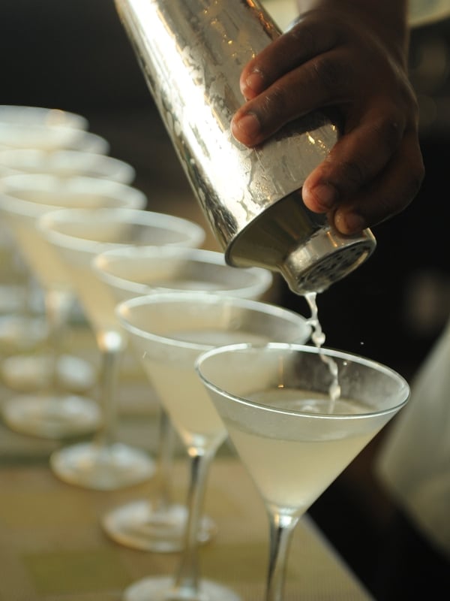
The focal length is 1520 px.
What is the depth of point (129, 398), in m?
1.106
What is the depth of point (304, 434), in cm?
74.2
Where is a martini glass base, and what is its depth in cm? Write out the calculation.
Pixel: (152, 527)
Opposite edges: (101, 522), (215, 531)
Apparent span = √((215 − 101)² + (531 − 522)²) = 114 px
Real span ≈ 6.9 cm
Distance from the camera = focal length × real span / apparent span = 1520 × 6.9 / 114 = 92.0 cm
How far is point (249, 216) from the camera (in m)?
0.710
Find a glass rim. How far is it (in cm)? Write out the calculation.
Pixel: (311, 351)
Opposite edges: (194, 365), (409, 389)
Apparent span = √((409 − 194)² + (389 − 365)²) = 216 px
Real span ≈ 11.1 cm
Distance from the camera = focal length × real span / apparent span = 1520 × 11.1 / 216 = 78.1 cm
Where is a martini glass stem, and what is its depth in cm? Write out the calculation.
Pixel: (193, 523)
Opposite edges: (184, 597), (202, 450)
Apparent span = √((202 − 184)² + (597 − 450)²) = 148 px
Real span ≈ 8.4 cm
Distance from the camera = focal length × real span / apparent span = 1520 × 8.4 / 148 = 86.3 cm
